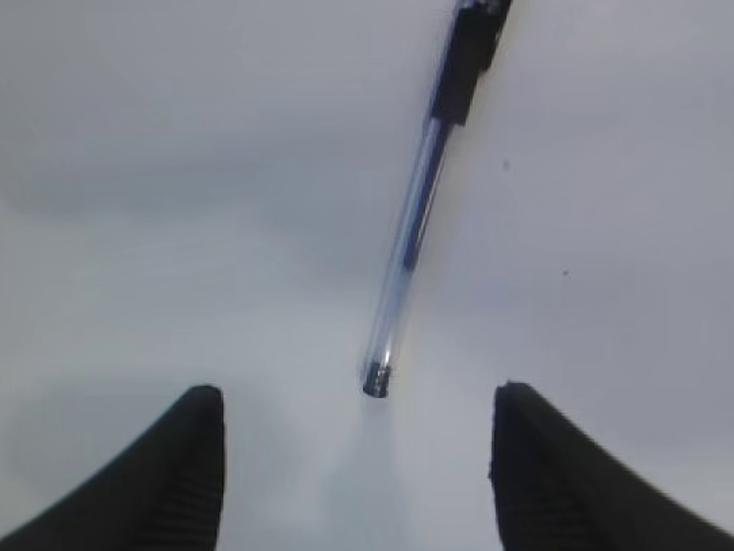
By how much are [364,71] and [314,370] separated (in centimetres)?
9.1

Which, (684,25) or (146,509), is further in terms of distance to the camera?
(684,25)

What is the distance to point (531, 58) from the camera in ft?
0.62

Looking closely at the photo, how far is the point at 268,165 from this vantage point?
0.648 feet

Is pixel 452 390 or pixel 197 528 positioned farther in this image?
pixel 452 390

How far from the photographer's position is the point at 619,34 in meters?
0.19

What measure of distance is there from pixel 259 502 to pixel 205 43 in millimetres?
143

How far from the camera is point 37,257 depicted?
208 mm

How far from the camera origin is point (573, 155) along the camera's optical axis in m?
0.19

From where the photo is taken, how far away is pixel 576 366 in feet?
0.66

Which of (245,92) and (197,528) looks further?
(245,92)

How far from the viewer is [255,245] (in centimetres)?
20.2

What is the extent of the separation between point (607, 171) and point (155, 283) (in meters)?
0.14

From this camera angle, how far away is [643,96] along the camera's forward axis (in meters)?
0.19

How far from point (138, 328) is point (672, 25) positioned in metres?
0.18

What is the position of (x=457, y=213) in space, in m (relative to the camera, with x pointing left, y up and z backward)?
(-0.026, 0.018, -0.196)

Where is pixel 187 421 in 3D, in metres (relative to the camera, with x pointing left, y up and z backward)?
(0.027, -0.022, -0.101)

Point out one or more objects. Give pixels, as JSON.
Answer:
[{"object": "clear pen", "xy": [434, 184]}]
